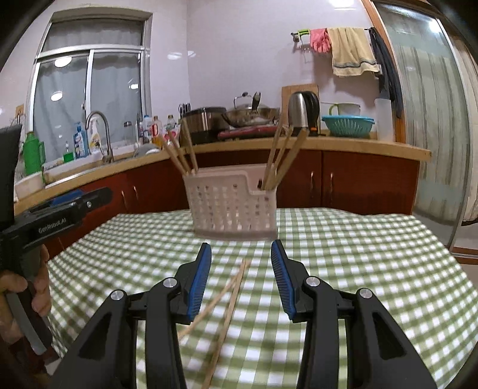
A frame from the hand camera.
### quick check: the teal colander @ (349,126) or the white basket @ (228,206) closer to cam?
Closer: the white basket

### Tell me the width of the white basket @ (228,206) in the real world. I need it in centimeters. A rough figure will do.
18 centimeters or so.

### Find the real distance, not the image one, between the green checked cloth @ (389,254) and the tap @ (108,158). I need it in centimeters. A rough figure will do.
About 140 centimeters apart.

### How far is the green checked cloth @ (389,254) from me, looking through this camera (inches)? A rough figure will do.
It's 10 inches away.

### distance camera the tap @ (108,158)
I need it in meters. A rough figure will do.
Close to 0.95 meters.

